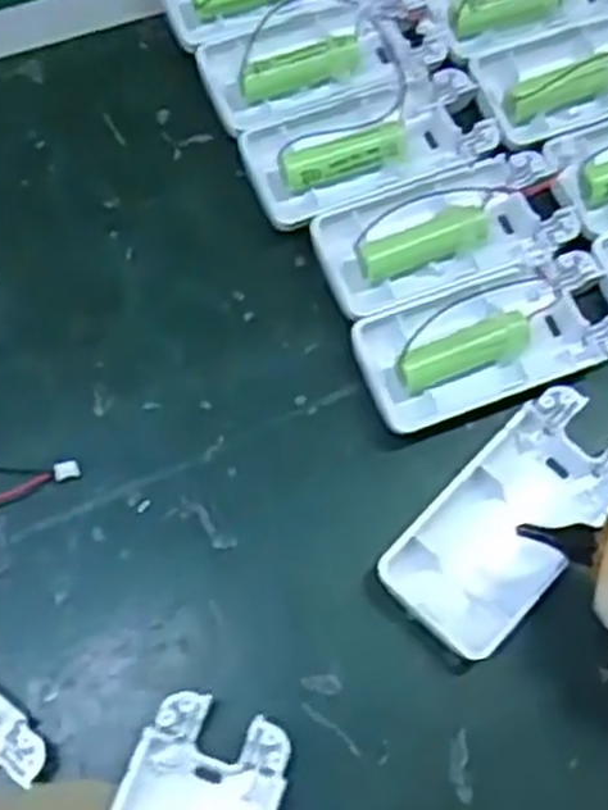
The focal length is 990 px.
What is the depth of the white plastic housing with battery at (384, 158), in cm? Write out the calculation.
Edges: (261, 209), (489, 121)
True size ≈ 9.4 cm
Apparent size = √((489 - 261)² + (209 - 121)²) = 244 px
Depth = focal length × true size / apparent size = 990 × 9.4 / 244 = 38.1 cm
